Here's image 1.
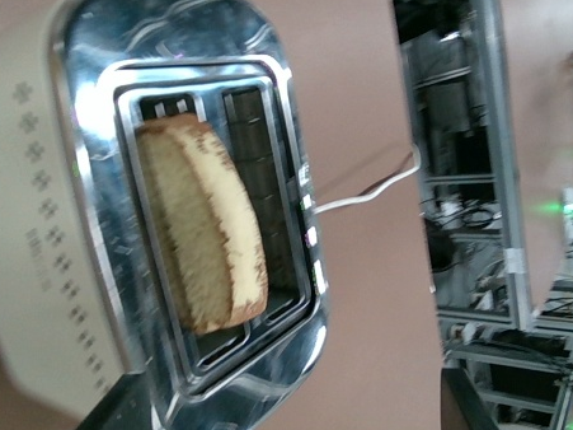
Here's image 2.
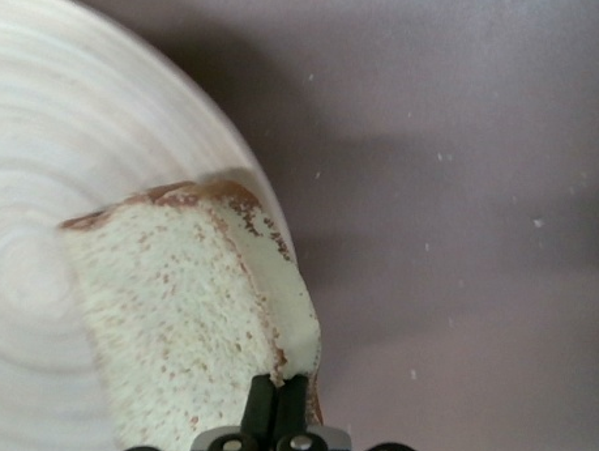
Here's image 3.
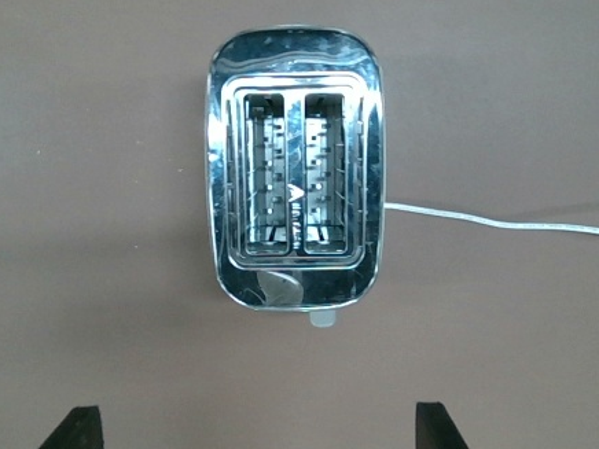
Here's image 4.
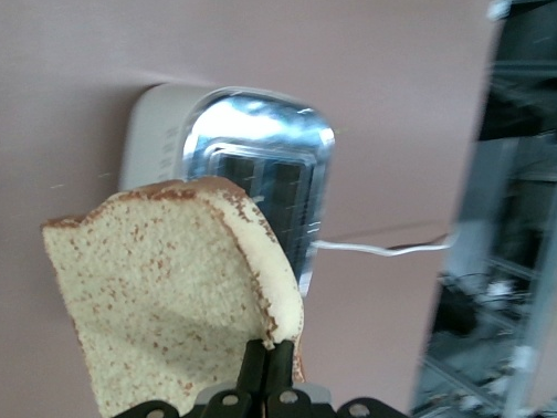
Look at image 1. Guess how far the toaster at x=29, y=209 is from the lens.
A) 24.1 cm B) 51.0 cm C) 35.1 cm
A) 24.1 cm
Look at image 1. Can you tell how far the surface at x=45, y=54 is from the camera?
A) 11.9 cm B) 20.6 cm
B) 20.6 cm
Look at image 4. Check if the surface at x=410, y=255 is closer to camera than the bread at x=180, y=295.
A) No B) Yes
A) No
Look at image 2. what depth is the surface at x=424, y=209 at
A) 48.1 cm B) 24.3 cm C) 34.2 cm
B) 24.3 cm
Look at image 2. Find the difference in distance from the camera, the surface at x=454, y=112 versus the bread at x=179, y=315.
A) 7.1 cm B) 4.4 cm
B) 4.4 cm
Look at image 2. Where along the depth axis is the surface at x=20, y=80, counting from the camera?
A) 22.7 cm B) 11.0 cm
A) 22.7 cm
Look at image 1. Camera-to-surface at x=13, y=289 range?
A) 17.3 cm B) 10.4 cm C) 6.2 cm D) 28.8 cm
D) 28.8 cm
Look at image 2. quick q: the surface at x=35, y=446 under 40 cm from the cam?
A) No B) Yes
B) Yes
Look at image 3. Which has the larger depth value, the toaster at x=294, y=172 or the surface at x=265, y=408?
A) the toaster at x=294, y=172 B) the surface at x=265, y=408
B) the surface at x=265, y=408
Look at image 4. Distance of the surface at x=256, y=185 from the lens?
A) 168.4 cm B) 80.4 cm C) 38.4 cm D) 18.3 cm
C) 38.4 cm
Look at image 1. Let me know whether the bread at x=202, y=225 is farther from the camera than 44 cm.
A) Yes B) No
B) No
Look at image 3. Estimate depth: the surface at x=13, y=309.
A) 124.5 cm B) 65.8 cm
B) 65.8 cm
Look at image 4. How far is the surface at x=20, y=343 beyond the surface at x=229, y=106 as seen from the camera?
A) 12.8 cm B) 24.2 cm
A) 12.8 cm
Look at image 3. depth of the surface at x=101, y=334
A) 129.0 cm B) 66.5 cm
B) 66.5 cm
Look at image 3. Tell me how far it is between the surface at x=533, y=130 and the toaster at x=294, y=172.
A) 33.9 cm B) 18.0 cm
A) 33.9 cm
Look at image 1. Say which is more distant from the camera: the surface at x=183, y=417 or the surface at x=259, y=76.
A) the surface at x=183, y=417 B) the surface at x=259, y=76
B) the surface at x=259, y=76
